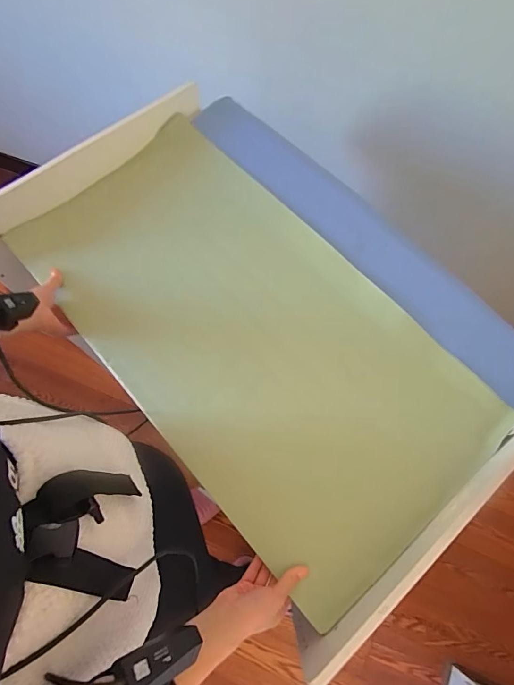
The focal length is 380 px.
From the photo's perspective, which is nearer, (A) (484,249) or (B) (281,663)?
(B) (281,663)

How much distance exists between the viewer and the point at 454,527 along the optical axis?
421 millimetres

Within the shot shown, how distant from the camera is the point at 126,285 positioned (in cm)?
67.0

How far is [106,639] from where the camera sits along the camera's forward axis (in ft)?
1.165

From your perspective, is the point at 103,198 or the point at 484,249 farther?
the point at 484,249

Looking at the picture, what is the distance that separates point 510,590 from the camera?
101.0 cm

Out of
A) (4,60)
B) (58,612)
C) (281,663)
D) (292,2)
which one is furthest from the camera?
(4,60)

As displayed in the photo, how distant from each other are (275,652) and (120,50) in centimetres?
169.8

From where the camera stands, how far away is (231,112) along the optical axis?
0.758 metres

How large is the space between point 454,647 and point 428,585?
157mm

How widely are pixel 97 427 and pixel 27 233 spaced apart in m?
0.413

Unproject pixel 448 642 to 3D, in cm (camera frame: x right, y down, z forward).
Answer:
(53.3, 84.1, 95.3)

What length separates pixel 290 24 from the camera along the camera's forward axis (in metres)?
0.671

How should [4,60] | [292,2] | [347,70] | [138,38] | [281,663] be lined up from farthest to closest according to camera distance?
[4,60] → [138,38] → [281,663] → [347,70] → [292,2]

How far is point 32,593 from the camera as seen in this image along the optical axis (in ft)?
0.945

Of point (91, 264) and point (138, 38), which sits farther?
point (138, 38)

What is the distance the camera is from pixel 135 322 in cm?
64.8

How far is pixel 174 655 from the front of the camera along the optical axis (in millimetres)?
297

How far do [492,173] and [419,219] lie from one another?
244 mm

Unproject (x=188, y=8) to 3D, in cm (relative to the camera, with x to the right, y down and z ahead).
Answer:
(-13.9, -68.2, 86.6)

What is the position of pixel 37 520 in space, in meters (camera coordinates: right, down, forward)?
(-0.183, 0.151, 0.312)

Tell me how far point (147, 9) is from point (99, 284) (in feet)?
2.400

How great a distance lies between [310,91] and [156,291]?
53.4 cm
